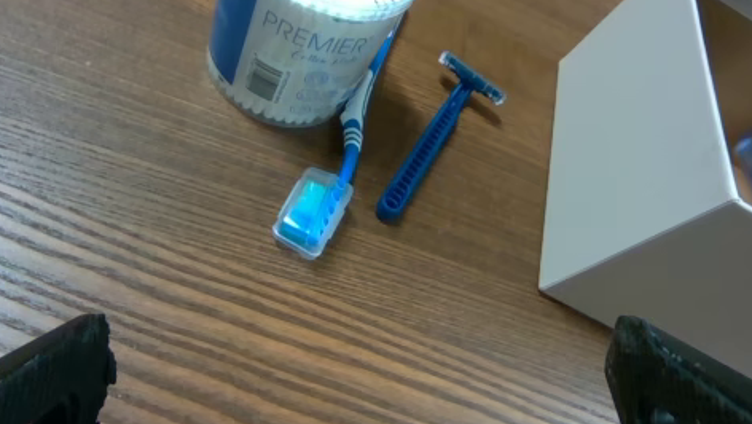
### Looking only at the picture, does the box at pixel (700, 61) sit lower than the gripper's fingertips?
No

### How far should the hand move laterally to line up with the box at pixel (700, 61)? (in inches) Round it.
Right 6 inches

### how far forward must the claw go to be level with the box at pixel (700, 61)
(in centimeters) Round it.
15 centimeters

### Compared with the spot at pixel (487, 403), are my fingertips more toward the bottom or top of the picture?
Top

